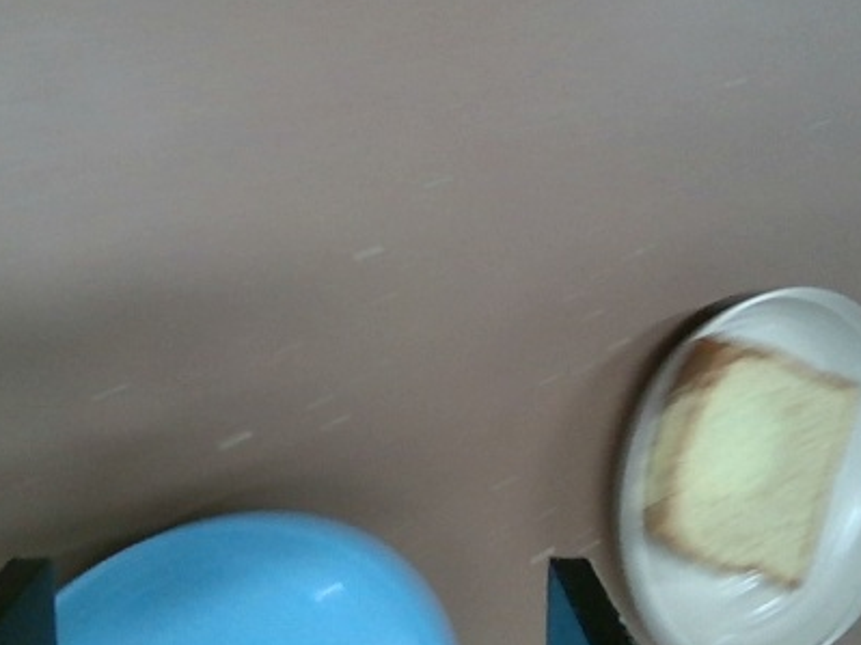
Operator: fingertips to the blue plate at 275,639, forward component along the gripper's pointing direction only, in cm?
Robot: 16.6
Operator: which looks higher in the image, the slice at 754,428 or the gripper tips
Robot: the slice at 754,428
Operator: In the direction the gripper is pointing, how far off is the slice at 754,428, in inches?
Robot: 9.9
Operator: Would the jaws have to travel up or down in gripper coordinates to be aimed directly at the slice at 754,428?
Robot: down
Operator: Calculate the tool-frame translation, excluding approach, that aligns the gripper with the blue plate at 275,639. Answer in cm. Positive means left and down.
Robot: (2.3, 10.7)
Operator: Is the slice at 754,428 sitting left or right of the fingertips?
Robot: right
